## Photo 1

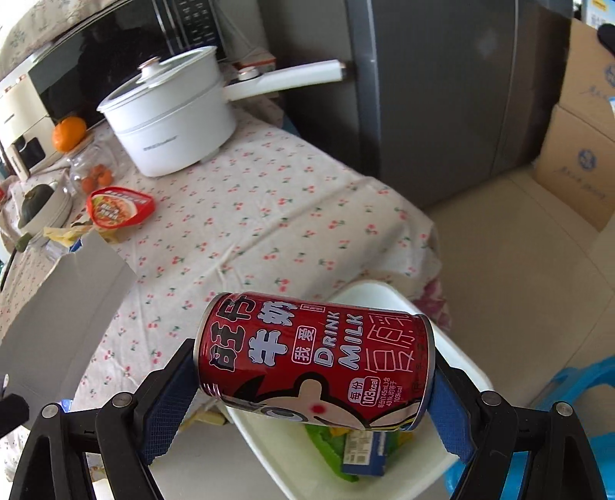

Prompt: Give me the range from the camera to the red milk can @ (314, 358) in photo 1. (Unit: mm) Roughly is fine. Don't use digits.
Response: Eighty-three millimetres.

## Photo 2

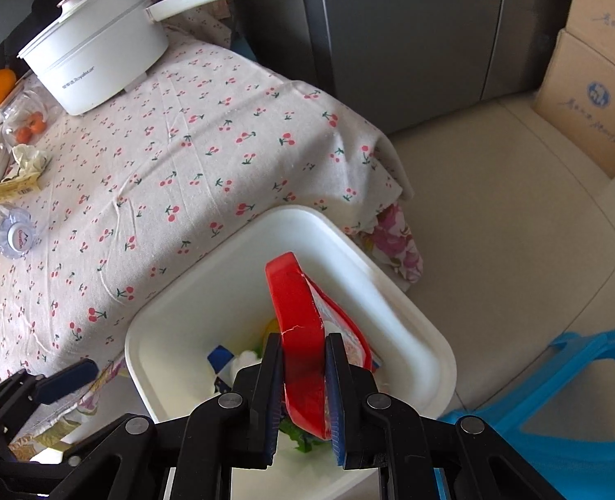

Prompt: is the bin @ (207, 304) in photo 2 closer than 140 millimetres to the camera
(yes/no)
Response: No.

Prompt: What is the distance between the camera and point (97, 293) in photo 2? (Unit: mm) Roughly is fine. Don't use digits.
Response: One hundred ninety-four millimetres.

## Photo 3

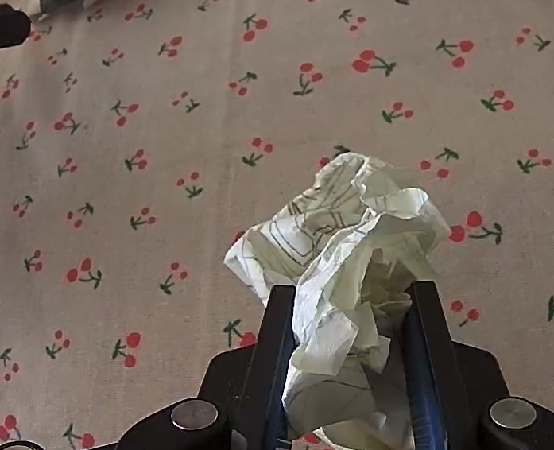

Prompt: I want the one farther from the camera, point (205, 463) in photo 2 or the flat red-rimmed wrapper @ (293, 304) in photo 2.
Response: The flat red-rimmed wrapper @ (293, 304) in photo 2.

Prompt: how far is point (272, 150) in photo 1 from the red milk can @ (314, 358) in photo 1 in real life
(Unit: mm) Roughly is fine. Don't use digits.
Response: Three hundred sixty-eight millimetres.

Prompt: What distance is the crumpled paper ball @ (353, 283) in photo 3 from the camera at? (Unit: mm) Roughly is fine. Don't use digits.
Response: Ninety-nine millimetres.

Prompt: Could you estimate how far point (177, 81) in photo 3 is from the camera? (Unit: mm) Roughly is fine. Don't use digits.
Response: Two hundred sixty-one millimetres.

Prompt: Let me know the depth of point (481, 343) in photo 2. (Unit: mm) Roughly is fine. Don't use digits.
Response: Three hundred eighty-two millimetres.

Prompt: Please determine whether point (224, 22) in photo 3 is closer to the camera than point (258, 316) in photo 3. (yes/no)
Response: No.

